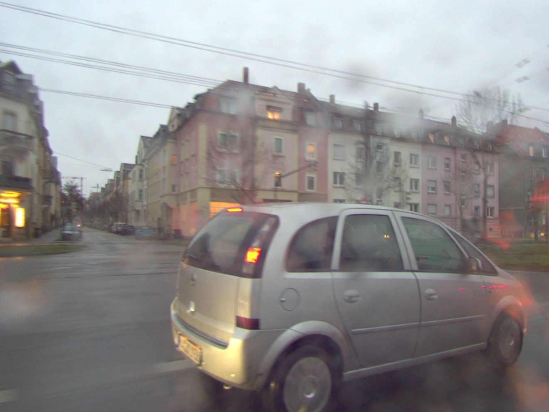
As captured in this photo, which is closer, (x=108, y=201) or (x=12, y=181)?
(x=12, y=181)

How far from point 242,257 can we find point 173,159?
160ft

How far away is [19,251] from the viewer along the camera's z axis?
24111 millimetres

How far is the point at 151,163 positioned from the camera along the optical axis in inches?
2518

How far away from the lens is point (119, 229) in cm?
6499

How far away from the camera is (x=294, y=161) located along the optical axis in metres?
44.2

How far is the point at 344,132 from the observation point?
4863 centimetres

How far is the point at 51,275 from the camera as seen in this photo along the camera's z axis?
9.18m

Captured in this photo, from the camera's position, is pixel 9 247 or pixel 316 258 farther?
pixel 9 247

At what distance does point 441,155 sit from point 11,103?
49612 millimetres

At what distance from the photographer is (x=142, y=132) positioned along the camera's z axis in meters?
76.5

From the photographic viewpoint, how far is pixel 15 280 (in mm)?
8525

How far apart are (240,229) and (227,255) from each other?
22 cm

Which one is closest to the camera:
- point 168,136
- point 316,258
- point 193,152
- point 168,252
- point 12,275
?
point 168,252

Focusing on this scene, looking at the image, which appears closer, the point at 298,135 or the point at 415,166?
the point at 298,135

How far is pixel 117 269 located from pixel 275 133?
3435cm

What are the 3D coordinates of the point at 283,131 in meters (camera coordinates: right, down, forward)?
(0.95, -7.63, 43.68)

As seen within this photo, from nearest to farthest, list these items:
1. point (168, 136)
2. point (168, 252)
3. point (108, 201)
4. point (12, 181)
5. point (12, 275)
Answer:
1. point (168, 252)
2. point (12, 275)
3. point (12, 181)
4. point (168, 136)
5. point (108, 201)

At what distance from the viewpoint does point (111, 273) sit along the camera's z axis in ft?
31.8

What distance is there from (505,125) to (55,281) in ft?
92.8

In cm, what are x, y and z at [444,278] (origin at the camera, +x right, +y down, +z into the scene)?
(160, 66, 382)

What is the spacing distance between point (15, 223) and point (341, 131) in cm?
3433

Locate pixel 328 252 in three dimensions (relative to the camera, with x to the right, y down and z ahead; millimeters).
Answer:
(416, 337, 3113)
